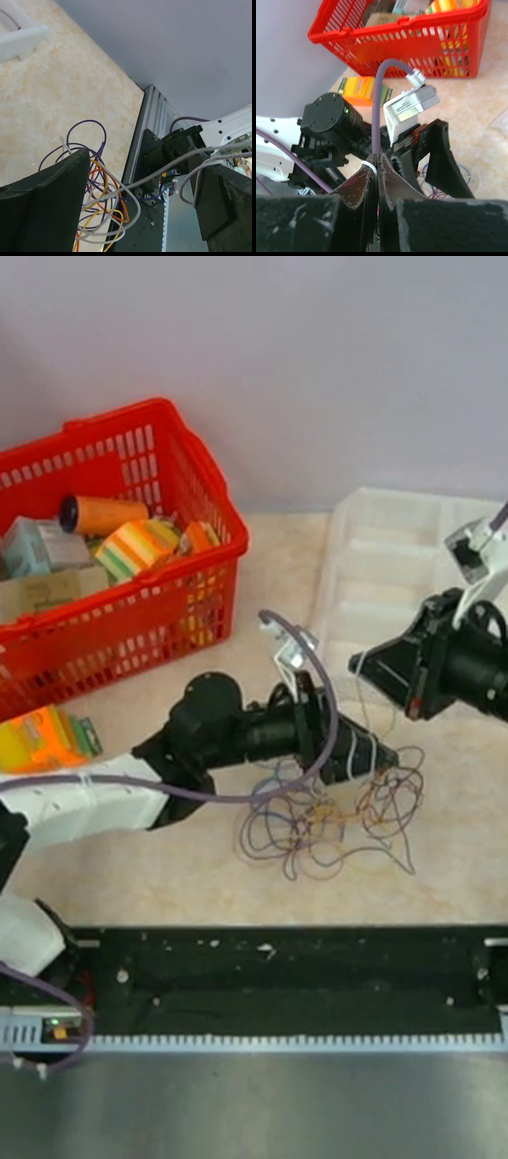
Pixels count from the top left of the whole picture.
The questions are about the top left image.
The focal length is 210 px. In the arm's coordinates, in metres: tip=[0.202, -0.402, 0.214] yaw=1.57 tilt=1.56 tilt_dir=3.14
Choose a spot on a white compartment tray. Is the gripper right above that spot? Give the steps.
White compartment tray: pixel (7, 42)
Going straight down, the gripper lands at: (27, 212)
Gap right in the image ≈ -0.119 m
Gap up in the image ≈ 0.179 m
Image right, in the arm's axes = (cos(yaw), sin(yaw)) = (cos(1.57), sin(1.57)) = (0.001, 1.000)
Image up, in the arm's axes = (-sin(yaw), cos(yaw)) = (-1.000, 0.001)
Move = gap right * image right + gap up * image up = -0.119 * (0.001, 1.000) + 0.179 * (-1.000, 0.001) = (-0.179, -0.119) m
Target = tip + move = (0.202, -0.402) + (-0.179, -0.119) = (0.023, -0.521) m
Distance to move = sqrt((-0.179)^2 + (-0.119)^2) = 0.215 m
Lined up (within 0.02 m)? 0.215 >= 0.02, so no
